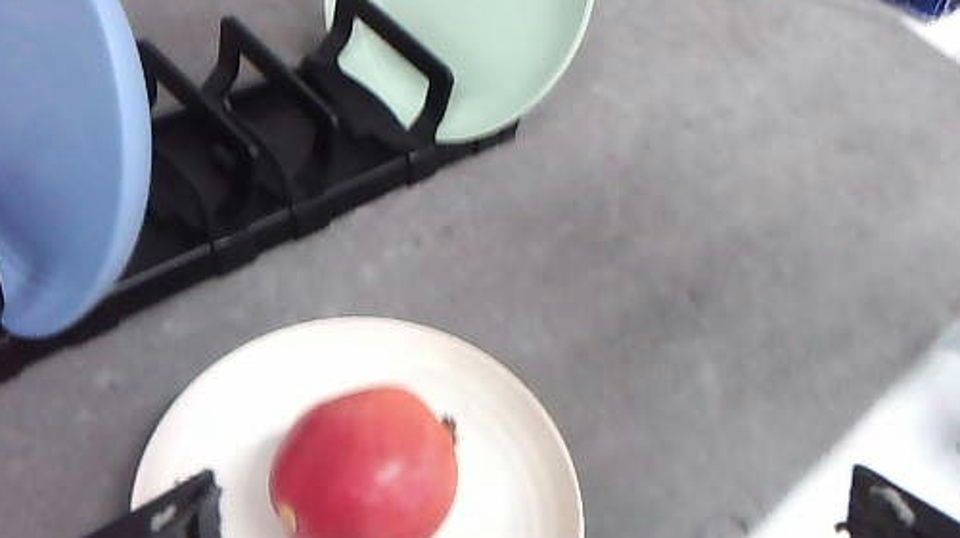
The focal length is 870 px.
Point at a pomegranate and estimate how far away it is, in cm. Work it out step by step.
Location: (365, 468)
Opposite edges: (274, 509), (454, 449)
Size in the image = sqrt((454 - 274)**2 + (509 - 449)**2) = 190 px
Real size ~ 8.3 cm
Distance = focal length * real size / size in the image = 870 * 8.3 / 190 = 38.0 cm
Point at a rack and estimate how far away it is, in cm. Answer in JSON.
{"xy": [232, 144], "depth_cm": 46.4}
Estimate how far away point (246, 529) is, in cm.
40.1
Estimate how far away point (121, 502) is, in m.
0.399
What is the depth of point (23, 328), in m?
0.406
